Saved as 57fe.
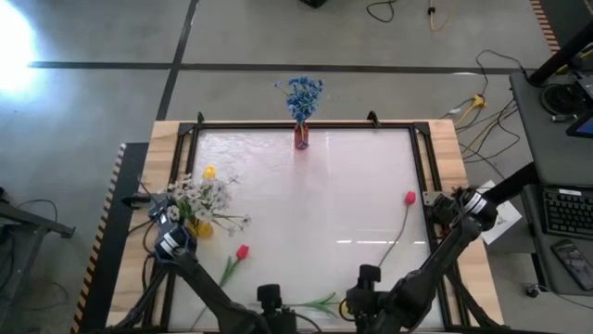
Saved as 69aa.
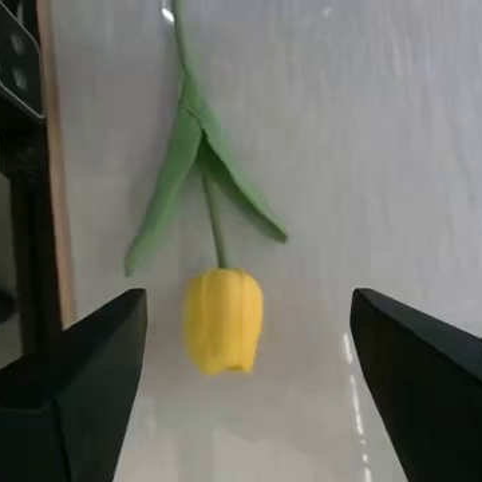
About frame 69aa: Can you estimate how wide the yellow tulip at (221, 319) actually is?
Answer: 3.3 cm.
